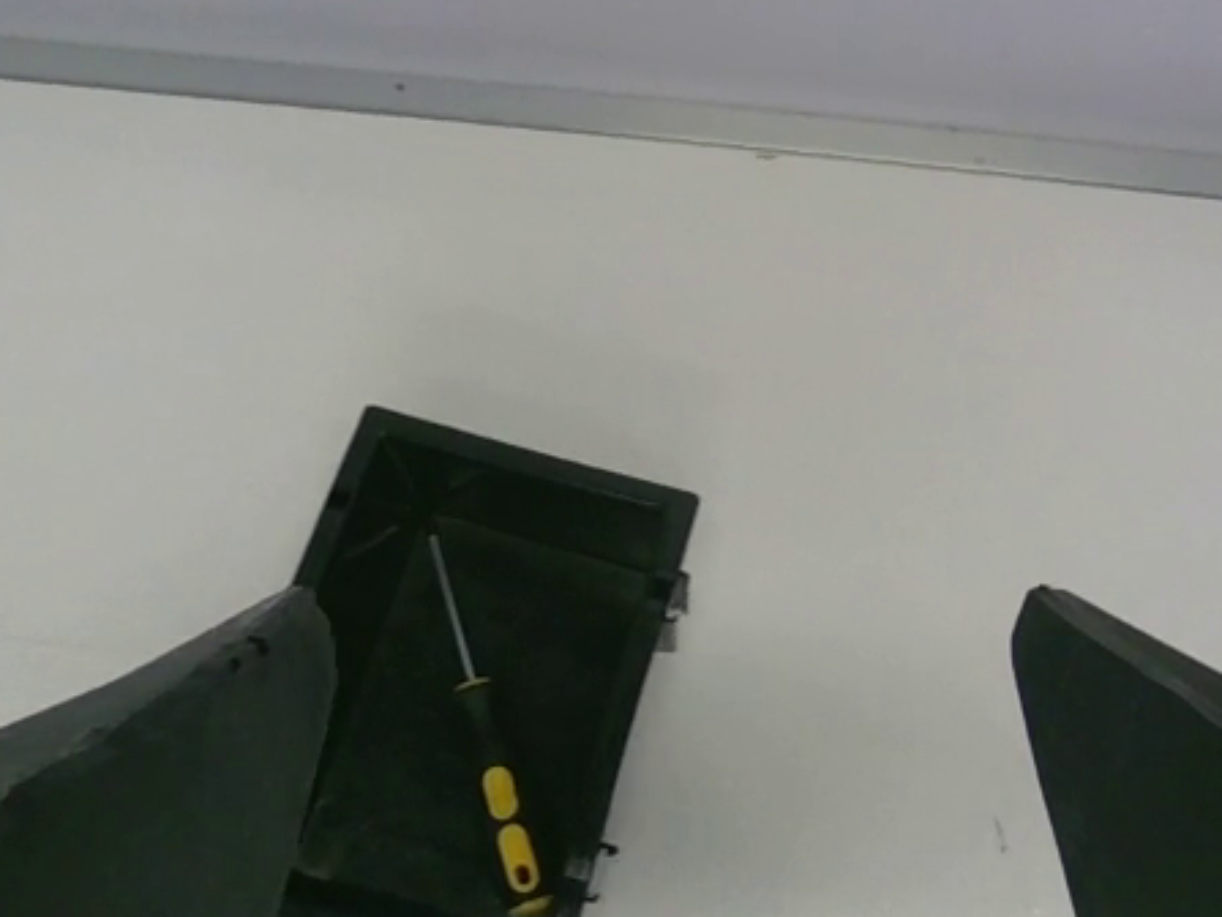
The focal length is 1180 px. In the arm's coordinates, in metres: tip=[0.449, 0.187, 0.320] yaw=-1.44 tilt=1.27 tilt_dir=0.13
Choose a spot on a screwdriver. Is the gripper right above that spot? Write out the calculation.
Screwdriver: at (511, 841)
Where the gripper would land: (674, 838)
Gap right in the image ~ -0.056 m
Gap up in the image ~ -0.004 m
Image right, in the arm's axes = (cos(yaw), sin(yaw)) = (cos(-1.44), sin(-1.44)) = (0.130, -0.991)
Image up, in the arm's axes = (-sin(yaw), cos(yaw)) = (0.991, 0.130)
Move = gap right * image right + gap up * image up = -0.056 * (0.130, -0.991) + (-0.004) * (0.991, 0.130) = (-0.011, 0.055) m
New position = tip + move = (0.449, 0.187) + (-0.011, 0.055) = (0.438, 0.242) m
Length of the move = sqrt((-0.011)**2 + 0.055**2) = 0.056 m
Lined up (within 0.02 m)? 0.056 >= 0.02, so no
